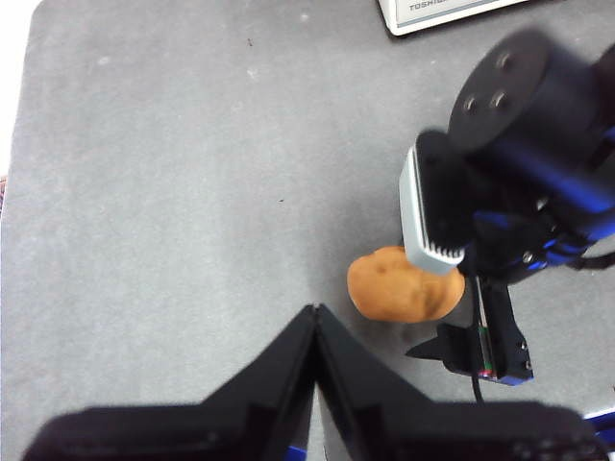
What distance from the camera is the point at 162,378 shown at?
1.319 ft

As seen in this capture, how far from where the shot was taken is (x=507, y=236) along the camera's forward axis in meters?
0.232

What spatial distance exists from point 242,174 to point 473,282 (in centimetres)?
28.2

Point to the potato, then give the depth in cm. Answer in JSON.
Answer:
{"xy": [400, 282], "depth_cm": 34.6}

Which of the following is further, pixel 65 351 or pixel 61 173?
pixel 61 173

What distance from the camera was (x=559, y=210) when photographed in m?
0.204

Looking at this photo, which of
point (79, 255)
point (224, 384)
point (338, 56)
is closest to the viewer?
point (224, 384)

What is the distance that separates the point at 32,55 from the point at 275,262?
53.9 centimetres

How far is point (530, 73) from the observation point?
0.173m

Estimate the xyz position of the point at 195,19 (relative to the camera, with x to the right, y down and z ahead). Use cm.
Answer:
(-16.5, -29.3, 60.6)

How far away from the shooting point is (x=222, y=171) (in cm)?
48.7

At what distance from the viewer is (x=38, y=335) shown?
449 mm

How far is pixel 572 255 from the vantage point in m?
0.230

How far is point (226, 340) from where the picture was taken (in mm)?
404

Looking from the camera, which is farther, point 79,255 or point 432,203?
point 79,255

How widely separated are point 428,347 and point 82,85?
0.569 meters

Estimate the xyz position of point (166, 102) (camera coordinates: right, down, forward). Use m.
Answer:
(-0.186, -0.162, 0.551)

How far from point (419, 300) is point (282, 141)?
243mm
